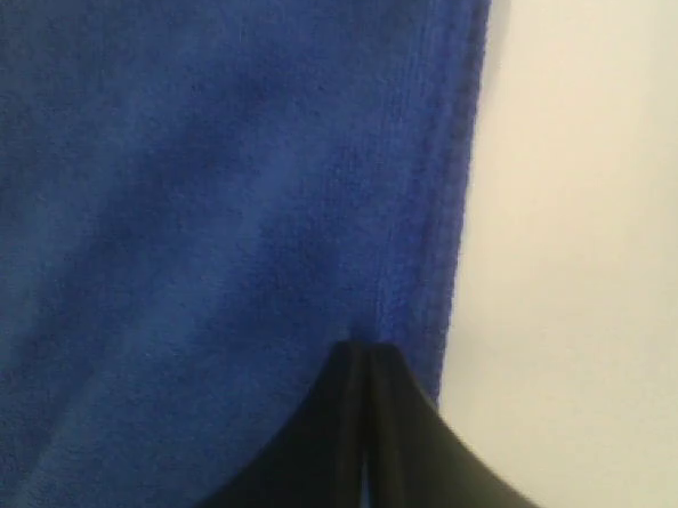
Input: aligned with the towel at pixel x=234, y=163 within 1 inch?
A: Yes
B: No
Output: B
Input: Tool tip moves 0.47 inches along its heading. Still short of the towel afterwards?
A: No
B: Yes
Output: B
